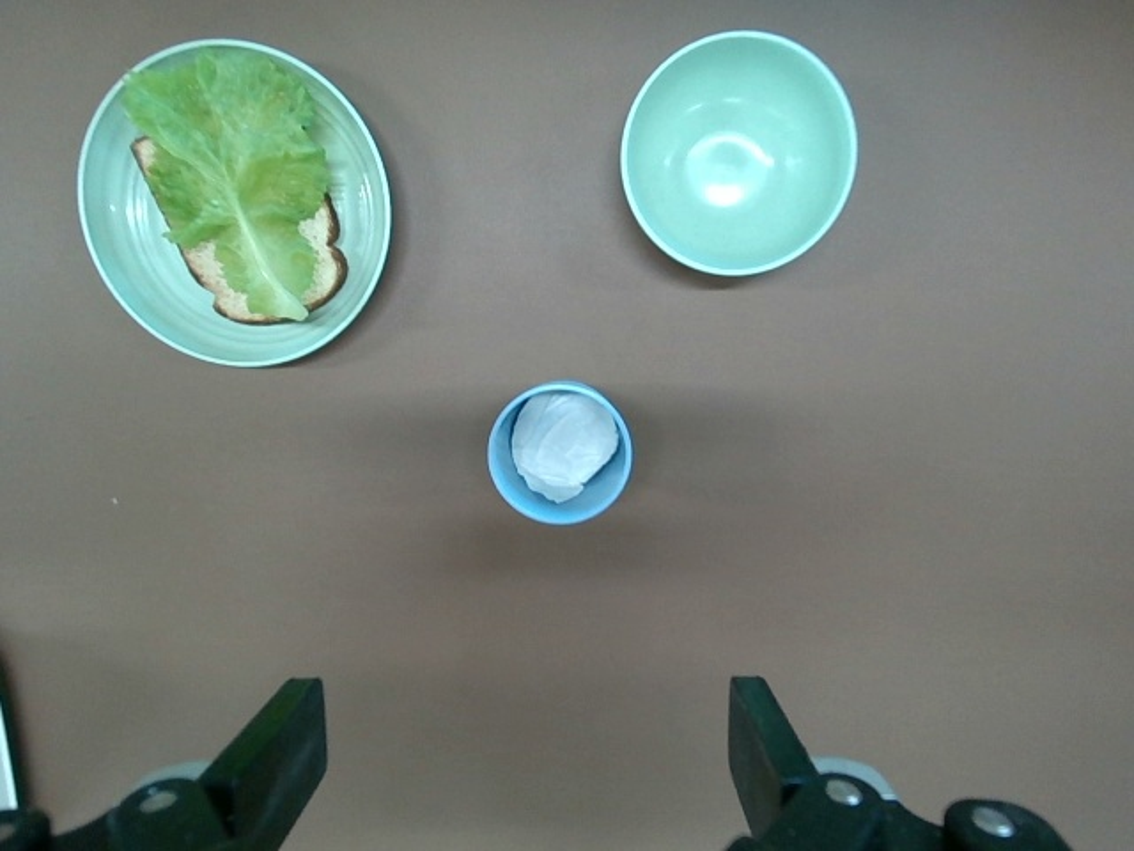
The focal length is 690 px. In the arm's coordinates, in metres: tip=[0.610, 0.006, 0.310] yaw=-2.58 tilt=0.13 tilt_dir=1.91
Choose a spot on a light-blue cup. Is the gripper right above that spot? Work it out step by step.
Light-blue cup: at (605, 488)
Going straight down, the gripper lands at: (567, 442)
Error right in the image ≈ 0.023 m
Error up in the image ≈ -0.024 m
Image right, in the arm's axes = (cos(yaw), sin(yaw)) = (cos(-2.58), sin(-2.58)) = (-0.846, -0.533)
Image up, in the arm's axes = (-sin(yaw), cos(yaw)) = (0.533, -0.846)
Move = error right × image right + error up × image up = 0.023 × (-0.846, -0.533) + (-0.024) × (0.533, -0.846) = (-0.032, 0.008) m
New position = tip + move = (0.610, 0.006) + (-0.032, 0.008) = (0.578, 0.014) m
Length of the move = √((-0.032)² + 0.008²) = 0.033 m
Lined up (within 0.02 m)? 0.033 ≥ 0.02, so no
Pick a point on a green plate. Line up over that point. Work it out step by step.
Green plate: at (139, 265)
Going straight down, the gripper lands at: (567, 442)
Error right in the image ≈ -0.281 m
Error up in the image ≈ 0.117 m
Image right, in the arm's axes = (cos(yaw), sin(yaw)) = (cos(-2.58), sin(-2.58)) = (-0.846, -0.533)
Image up, in the arm's axes = (-sin(yaw), cos(yaw)) = (0.533, -0.846)
Move = error right × image right + error up × image up = -0.281 × (-0.846, -0.533) + 0.117 × (0.533, -0.846) = (0.300, 0.051) m
New position = tip + move = (0.610, 0.006) + (0.300, 0.051) = (0.910, 0.057) m
Length of the move = √(0.300² + 0.051²) = 0.304 m
Lined up before the move (within 0.02 m)? 0.304 ≥ 0.02, so no
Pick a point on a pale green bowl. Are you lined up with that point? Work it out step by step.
Pale green bowl: at (737, 137)
Going straight down, the gripper lands at: (567, 442)
Error right in the image ≈ 0.110 m
Error up in the image ≈ 0.184 m
Image right, in the arm's axes = (cos(yaw), sin(yaw)) = (cos(-2.58), sin(-2.58)) = (-0.846, -0.533)
Image up, in the arm's axes = (-sin(yaw), cos(yaw)) = (0.533, -0.846)
Move = error right × image right + error up × image up = 0.110 × (-0.846, -0.533) + 0.184 × (0.533, -0.846) = (0.005, -0.214) m
New position = tip + move = (0.610, 0.006) + (0.005, -0.214) = (0.615, -0.208) m
Length of the move = √(0.005² + (-0.214)²) = 0.214 m
Lined up (within 0.02 m)? 0.214 ≥ 0.02, so no
